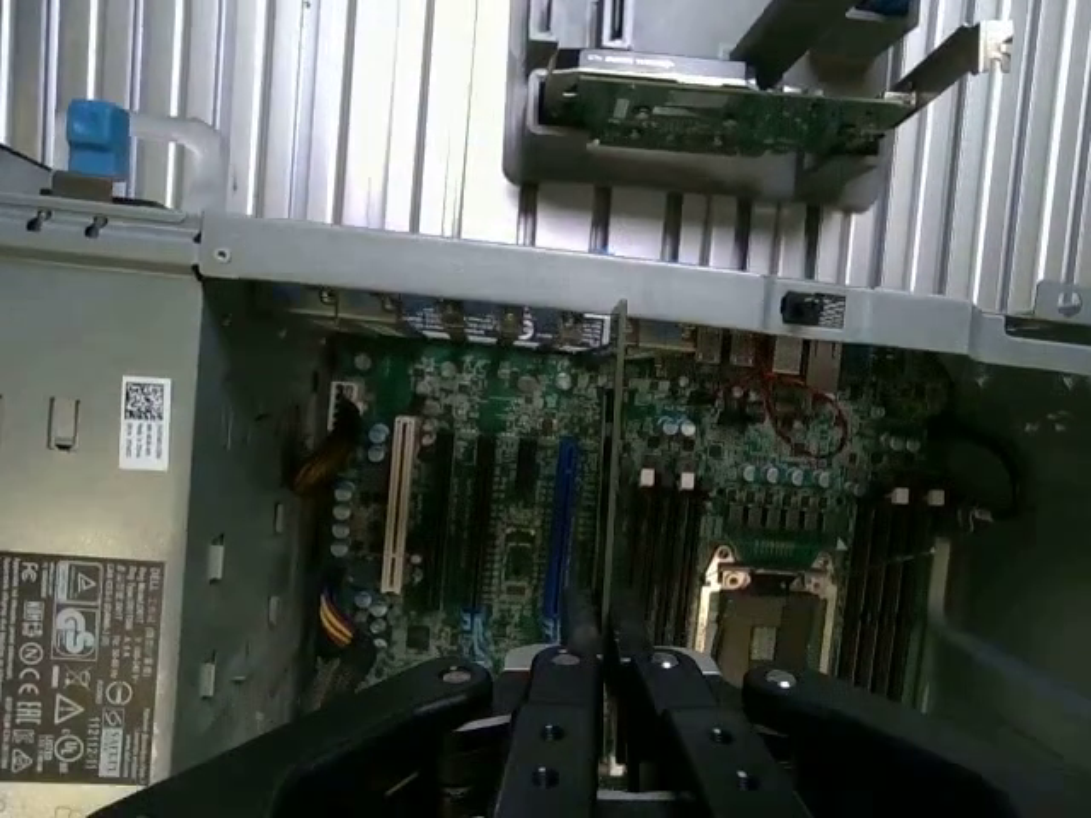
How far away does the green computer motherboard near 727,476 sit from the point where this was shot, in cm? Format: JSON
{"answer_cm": 35.3}
